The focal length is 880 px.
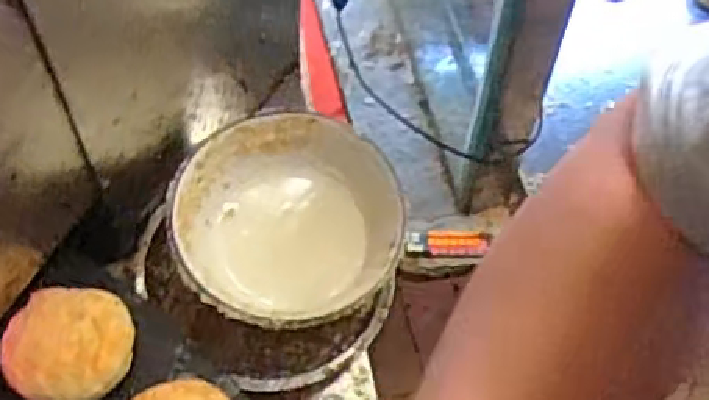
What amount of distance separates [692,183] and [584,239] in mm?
46

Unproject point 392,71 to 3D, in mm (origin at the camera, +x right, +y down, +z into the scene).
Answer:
(42, -144, 978)

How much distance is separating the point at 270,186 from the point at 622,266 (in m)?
0.308

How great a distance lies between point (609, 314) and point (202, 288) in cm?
26.3

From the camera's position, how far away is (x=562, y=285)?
35.7 centimetres

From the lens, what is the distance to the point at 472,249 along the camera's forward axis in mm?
846

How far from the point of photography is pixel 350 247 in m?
0.636

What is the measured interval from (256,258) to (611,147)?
30.4 cm

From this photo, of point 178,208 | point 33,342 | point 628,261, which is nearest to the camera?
point 628,261

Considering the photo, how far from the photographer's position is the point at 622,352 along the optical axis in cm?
36.3

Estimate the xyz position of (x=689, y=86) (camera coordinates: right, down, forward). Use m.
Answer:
(0.124, -0.042, 0.328)

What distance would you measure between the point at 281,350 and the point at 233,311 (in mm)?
69

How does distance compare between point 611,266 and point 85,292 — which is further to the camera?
point 85,292

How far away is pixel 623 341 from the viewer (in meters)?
0.362

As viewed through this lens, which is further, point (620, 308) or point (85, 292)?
point (85, 292)

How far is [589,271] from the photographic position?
0.353 meters

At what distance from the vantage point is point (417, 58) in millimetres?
969

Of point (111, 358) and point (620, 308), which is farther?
point (111, 358)

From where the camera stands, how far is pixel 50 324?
20.27 inches

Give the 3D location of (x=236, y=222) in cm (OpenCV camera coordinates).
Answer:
(-8.0, 1.5, 59.8)

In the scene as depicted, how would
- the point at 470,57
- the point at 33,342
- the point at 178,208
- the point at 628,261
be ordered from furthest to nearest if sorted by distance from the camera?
1. the point at 470,57
2. the point at 178,208
3. the point at 33,342
4. the point at 628,261

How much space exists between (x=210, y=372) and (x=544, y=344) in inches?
10.63

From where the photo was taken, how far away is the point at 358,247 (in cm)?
63.8
